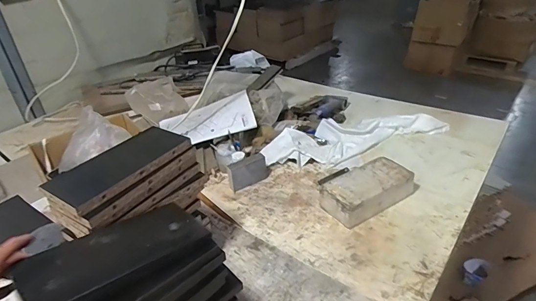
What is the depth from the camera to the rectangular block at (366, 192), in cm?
81.9
